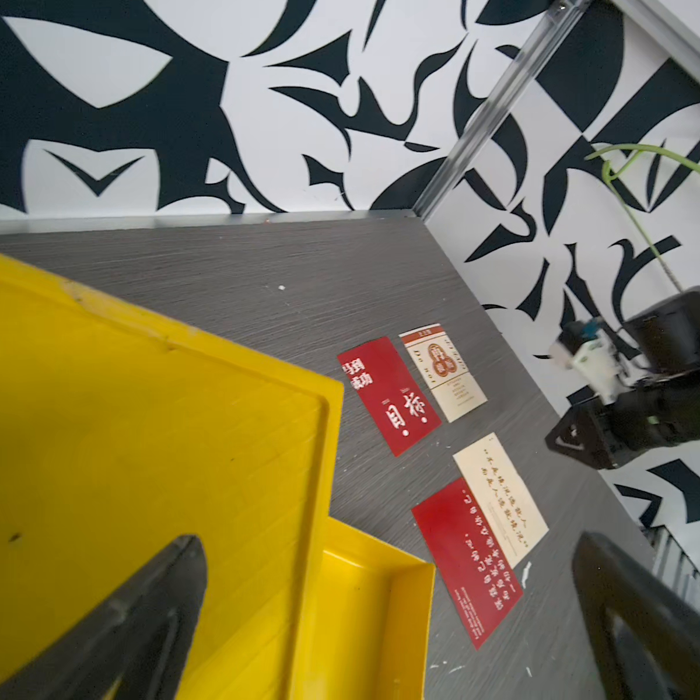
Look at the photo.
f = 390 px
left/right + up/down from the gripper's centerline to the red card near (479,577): right by 111 mm; down by 347 mm
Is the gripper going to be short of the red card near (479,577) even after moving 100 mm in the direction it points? yes
